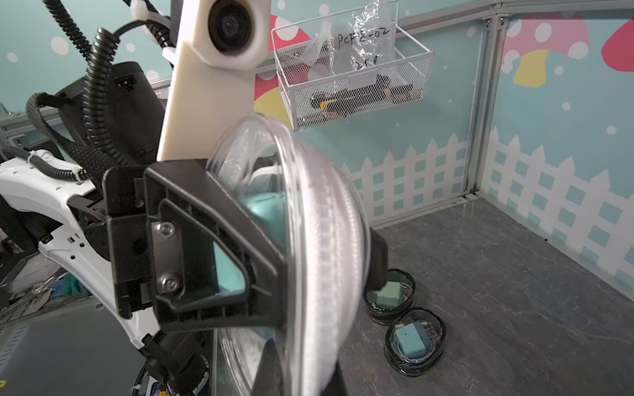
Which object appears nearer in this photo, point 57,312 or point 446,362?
point 446,362

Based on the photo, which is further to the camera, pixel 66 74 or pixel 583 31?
pixel 583 31

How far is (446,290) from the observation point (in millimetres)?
592

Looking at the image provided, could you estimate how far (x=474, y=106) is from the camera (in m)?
0.78

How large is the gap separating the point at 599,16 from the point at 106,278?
85.1 centimetres

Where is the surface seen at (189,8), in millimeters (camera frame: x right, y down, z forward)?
(-53, -73, 114)

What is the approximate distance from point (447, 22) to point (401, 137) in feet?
0.80

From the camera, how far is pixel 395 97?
55.1 centimetres

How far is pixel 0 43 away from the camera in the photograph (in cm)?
44.4

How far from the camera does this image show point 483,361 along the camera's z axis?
48.0 cm

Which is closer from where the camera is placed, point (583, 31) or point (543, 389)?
point (543, 389)

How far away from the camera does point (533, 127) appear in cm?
67.9

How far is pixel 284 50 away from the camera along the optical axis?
0.57m

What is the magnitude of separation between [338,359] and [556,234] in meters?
0.55

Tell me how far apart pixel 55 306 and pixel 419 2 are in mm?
1081

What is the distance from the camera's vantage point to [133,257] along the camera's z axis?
11.4 cm

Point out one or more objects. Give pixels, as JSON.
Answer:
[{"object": "clear pouch", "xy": [321, 234]}]

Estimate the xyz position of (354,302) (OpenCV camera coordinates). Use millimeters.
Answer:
(9, 24, 74)
